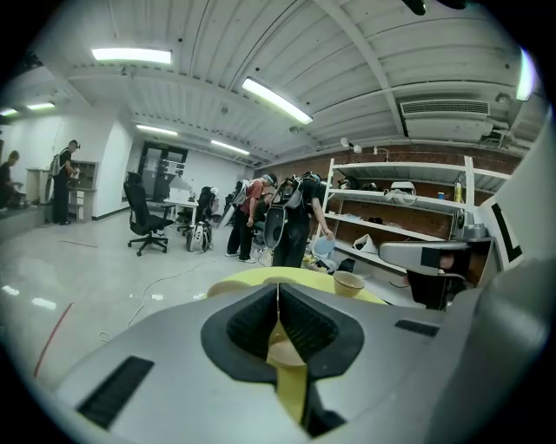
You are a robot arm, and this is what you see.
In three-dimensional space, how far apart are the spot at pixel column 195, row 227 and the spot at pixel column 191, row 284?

1.06 metres

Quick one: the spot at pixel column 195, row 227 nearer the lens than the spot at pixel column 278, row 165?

yes

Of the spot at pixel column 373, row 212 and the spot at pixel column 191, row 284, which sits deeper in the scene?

the spot at pixel column 373, row 212

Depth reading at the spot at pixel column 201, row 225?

2.21 metres

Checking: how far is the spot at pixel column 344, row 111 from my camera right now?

1.91 metres

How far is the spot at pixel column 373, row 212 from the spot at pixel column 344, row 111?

1.99 metres

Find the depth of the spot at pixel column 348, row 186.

2.01 metres

